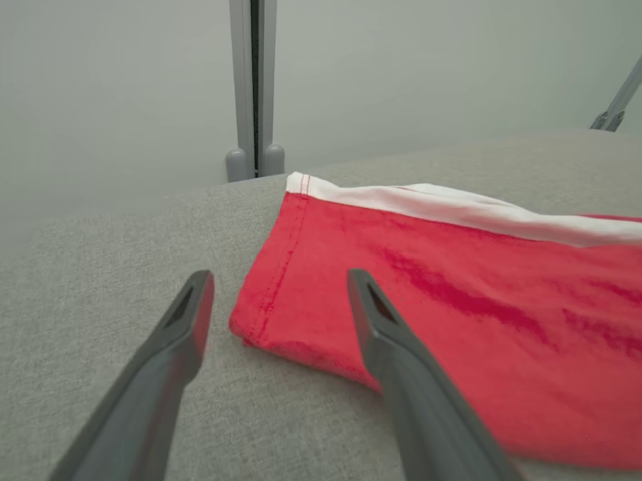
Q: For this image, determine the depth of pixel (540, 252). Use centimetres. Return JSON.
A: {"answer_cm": 22}
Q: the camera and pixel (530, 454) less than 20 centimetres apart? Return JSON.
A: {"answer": true}
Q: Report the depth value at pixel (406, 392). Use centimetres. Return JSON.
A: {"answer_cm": 7}
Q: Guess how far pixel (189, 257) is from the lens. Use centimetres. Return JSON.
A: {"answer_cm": 22}
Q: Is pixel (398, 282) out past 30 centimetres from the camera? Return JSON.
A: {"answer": false}
